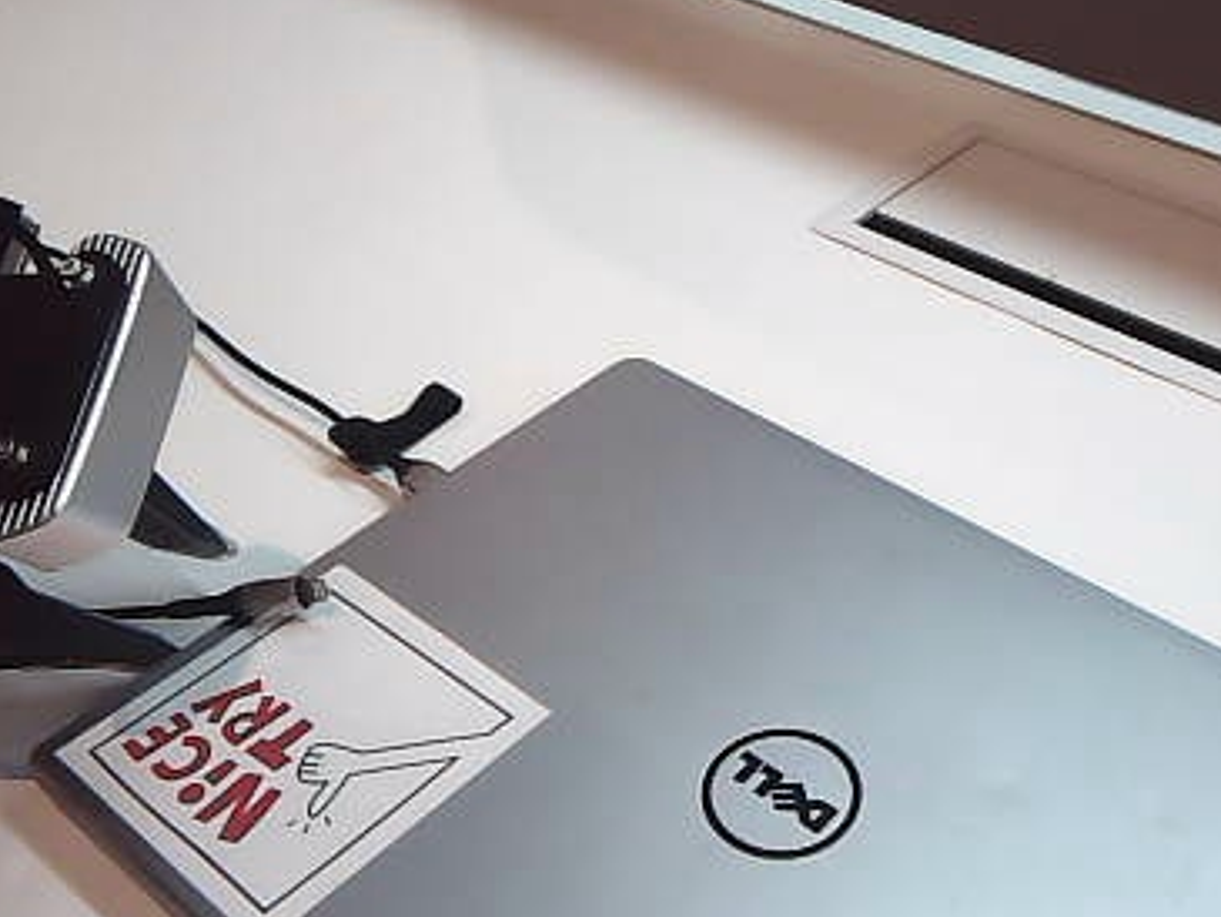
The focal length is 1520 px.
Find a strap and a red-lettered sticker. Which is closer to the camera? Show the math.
Strap: at (369, 433), depth ≈ 51.0 cm
Red-lettered sticker: at (296, 751), depth ≈ 39.5 cm
Comparison: 39.5 < 51.0
Answer: red-lettered sticker
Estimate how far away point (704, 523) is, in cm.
46.1
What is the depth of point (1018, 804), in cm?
38.0
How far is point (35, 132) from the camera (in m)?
0.70
